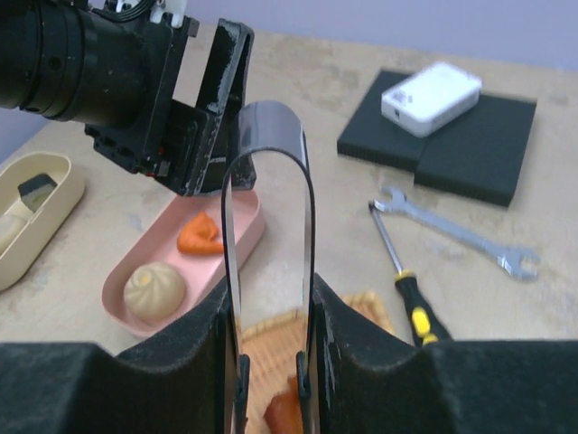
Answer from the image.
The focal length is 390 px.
[request] Need depth of pixel <29, 167> from the camera. (Unit: m)
[reply] 0.509 m
[request] How much distance lies between pixel <448, 313> and pixel <527, 382>, point to point (m)?
[reply] 0.356 m
[request] Given 0.93 m, is pixel <394, 61> nearer the camera than that?
[reply] Yes
[request] what depth is pixel <448, 313> at
(Unit: m)
[reply] 0.357 m
[request] What is the Euclidean distance between pixel <47, 250> and pixel <433, 61> (m)?
[reply] 0.591 m
